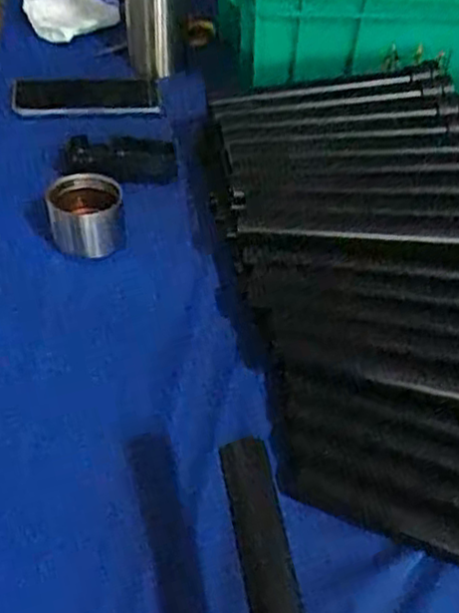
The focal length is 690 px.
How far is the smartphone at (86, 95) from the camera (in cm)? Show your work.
Edges: (11, 98), (160, 98)
Real size parallel to the image plane ~ 16.9 cm
Size in pixels = 160 - 11 = 149 px
Depth = focal length * real size / size in pixels = 690 * 16.9 / 149 = 78.3 cm
